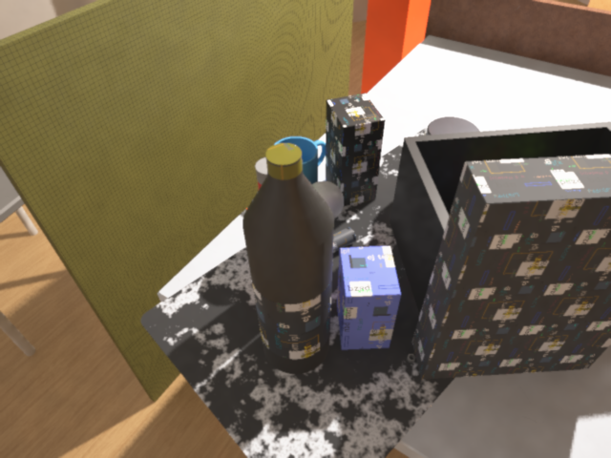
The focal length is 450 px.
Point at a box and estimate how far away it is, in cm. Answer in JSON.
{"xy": [353, 147], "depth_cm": 69.3}
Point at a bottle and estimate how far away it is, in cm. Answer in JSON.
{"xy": [290, 263], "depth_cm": 41.1}
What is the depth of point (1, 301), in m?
1.505
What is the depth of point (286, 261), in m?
0.409
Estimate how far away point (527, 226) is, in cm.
36.6
